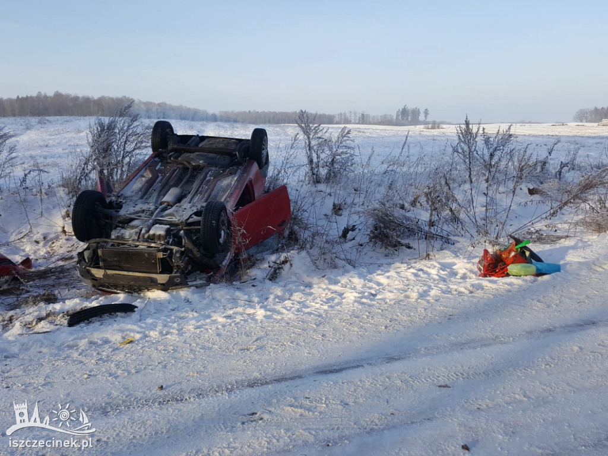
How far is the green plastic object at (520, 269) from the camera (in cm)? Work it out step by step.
Edge pixels: (507, 269), (536, 269)
Real span ~ 33.8 cm
Span in the image = 536 - 507 = 29 px
Focal length ~ 450 px
Depth = focal length * real span / span in the image = 450 * 33.8 / 29 = 524.5 cm
